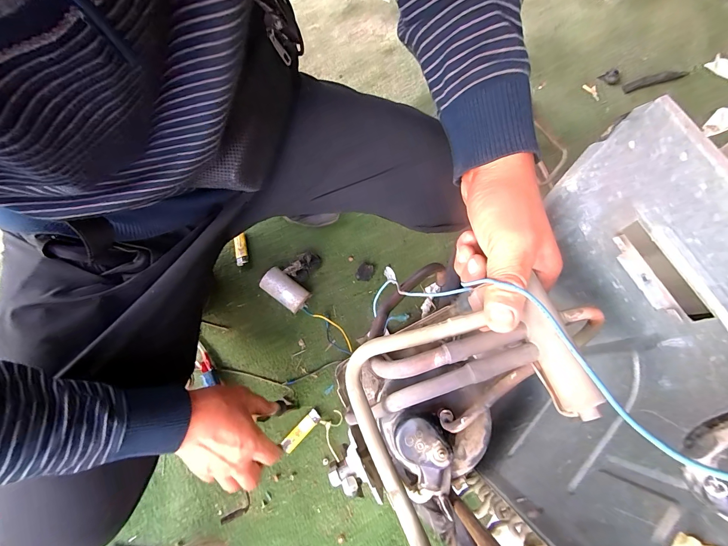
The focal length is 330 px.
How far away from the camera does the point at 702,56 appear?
0.96 metres

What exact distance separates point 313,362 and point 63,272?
0.41 meters

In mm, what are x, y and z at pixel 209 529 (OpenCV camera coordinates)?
(-259, 431, 559)

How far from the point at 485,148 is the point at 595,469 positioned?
24.1cm

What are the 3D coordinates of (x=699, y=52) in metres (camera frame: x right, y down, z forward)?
(0.975, -0.643, 0.959)

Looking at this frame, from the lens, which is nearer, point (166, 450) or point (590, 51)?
point (166, 450)

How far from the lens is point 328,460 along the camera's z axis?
0.60 metres

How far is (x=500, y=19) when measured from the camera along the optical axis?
232 mm

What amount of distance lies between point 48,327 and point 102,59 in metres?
0.29

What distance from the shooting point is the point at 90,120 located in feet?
0.71

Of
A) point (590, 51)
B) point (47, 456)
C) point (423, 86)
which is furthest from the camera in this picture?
point (590, 51)

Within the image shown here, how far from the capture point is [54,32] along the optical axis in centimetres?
17.0

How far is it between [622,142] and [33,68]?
0.34 m

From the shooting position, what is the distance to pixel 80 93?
0.20 metres

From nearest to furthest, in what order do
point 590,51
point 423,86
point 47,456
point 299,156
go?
point 47,456 → point 299,156 → point 423,86 → point 590,51

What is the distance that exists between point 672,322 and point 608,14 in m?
1.26

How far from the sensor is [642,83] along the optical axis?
0.89 m

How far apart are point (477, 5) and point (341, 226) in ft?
1.69

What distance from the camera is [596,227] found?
24.5 cm

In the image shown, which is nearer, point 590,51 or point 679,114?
point 679,114

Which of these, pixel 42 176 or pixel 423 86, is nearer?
pixel 42 176

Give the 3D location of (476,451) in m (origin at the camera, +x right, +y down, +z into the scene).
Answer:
(0.115, 0.182, 0.337)

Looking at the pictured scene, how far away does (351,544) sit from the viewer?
1.819 feet
